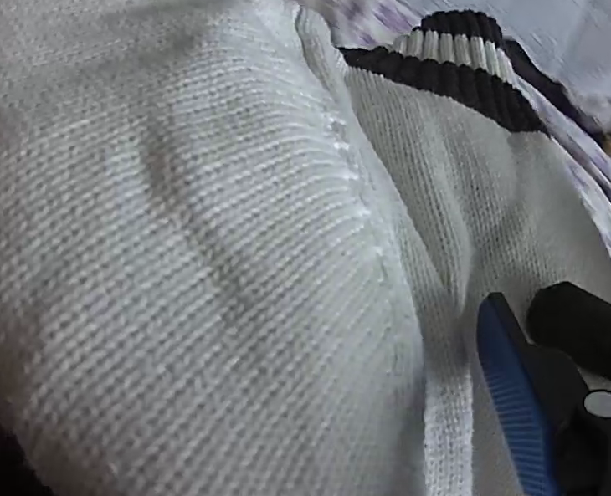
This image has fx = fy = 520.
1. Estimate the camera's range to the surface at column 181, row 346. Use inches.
2.9 inches
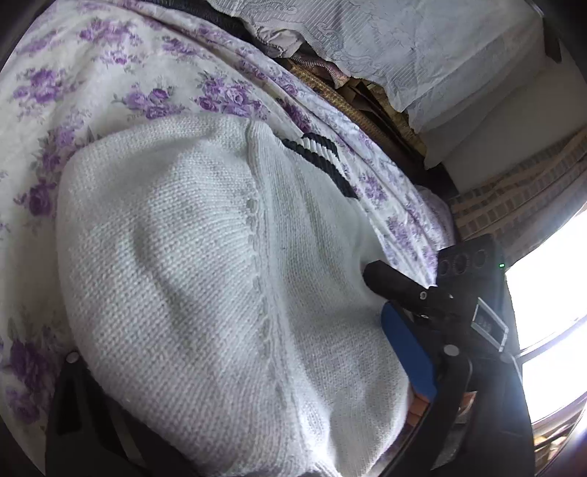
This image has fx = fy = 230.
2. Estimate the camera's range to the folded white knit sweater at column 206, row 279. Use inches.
2.8 inches
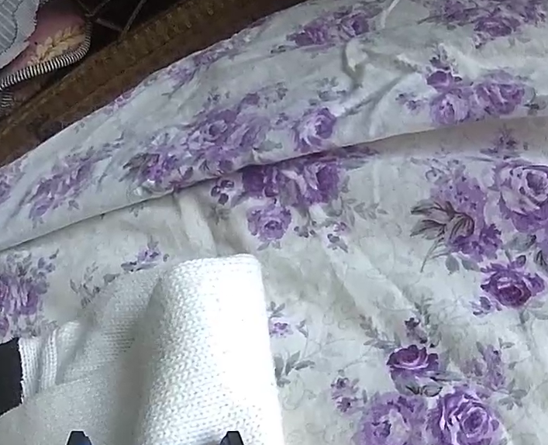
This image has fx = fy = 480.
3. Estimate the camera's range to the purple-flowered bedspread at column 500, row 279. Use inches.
5.5 inches
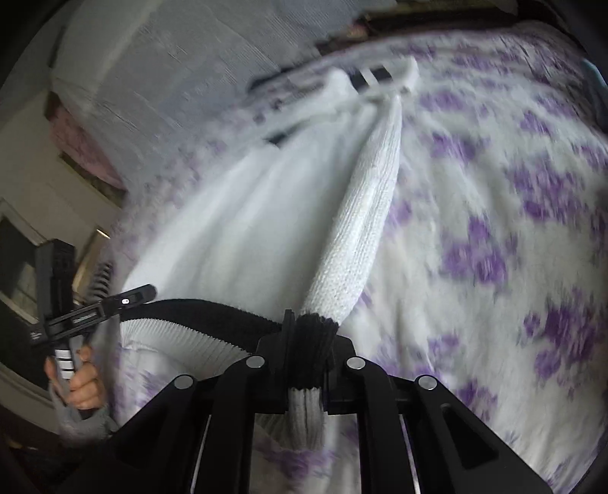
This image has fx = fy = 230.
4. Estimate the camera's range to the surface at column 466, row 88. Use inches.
6.9 inches
